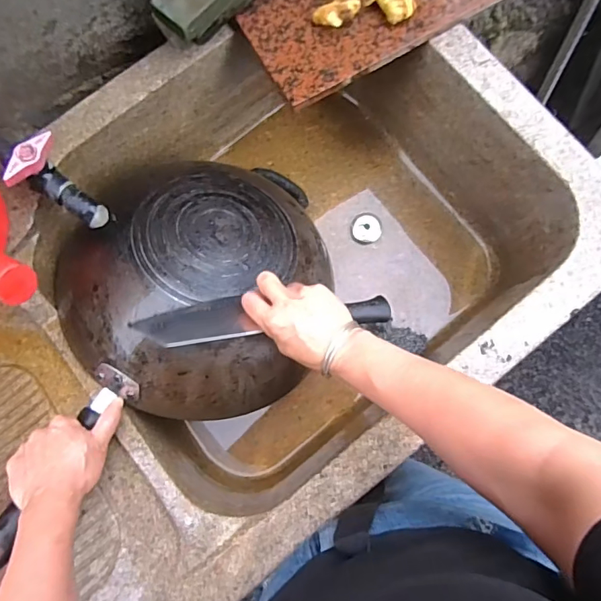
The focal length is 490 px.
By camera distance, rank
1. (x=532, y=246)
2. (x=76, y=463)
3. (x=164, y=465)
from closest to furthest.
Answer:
1. (x=76, y=463)
2. (x=164, y=465)
3. (x=532, y=246)

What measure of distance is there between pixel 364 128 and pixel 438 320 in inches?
13.35

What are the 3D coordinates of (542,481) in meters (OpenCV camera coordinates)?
(0.153, 0.115, 0.315)

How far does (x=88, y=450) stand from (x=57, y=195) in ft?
0.849

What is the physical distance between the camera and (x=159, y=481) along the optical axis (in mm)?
505

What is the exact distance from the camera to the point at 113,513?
51.3 centimetres

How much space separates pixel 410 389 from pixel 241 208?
29.1cm

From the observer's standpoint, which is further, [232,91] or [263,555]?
[232,91]

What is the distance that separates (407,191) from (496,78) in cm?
23.5

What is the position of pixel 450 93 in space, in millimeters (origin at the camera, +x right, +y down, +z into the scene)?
(189, -264, 628)

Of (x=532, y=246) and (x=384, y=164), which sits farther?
(x=384, y=164)

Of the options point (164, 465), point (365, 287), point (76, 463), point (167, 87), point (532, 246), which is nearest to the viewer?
point (76, 463)

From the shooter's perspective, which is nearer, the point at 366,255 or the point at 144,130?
the point at 144,130

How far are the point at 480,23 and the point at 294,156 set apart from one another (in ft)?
2.046

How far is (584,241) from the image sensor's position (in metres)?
0.565

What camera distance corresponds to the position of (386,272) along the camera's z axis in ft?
2.534

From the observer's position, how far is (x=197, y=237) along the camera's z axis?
526 mm

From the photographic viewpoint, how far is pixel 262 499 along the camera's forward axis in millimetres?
574

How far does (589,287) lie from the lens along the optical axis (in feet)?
1.805

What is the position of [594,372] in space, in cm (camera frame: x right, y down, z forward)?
(82.1, 20.3, 139.5)

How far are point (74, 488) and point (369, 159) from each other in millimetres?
637

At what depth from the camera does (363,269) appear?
771 mm

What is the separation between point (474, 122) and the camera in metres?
0.628
